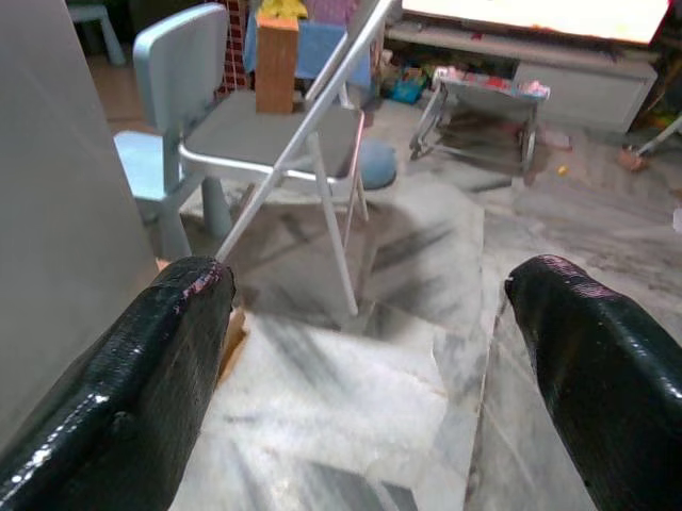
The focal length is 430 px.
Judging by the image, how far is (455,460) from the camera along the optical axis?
87.7 centimetres

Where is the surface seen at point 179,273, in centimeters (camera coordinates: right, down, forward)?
(-3.1, 0.4, 8.3)

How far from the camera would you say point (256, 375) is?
0.990 metres

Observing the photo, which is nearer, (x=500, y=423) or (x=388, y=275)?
(x=500, y=423)

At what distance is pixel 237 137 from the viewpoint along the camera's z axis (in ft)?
3.176

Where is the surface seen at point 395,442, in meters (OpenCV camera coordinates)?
(0.117, 0.403, 0.897)

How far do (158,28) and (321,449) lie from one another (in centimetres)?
87.5

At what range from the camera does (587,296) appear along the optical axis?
0.076 m

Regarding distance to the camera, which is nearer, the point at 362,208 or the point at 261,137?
the point at 261,137

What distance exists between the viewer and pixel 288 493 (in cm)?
81.5

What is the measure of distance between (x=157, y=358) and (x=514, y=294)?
0.259 feet

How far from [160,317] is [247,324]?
3.499ft

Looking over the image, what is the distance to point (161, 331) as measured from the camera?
0.066 meters

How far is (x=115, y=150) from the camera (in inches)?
26.89

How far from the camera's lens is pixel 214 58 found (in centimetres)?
101.7

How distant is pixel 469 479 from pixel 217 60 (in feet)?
3.574

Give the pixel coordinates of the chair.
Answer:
[288, 137]

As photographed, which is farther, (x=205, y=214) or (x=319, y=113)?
(x=205, y=214)
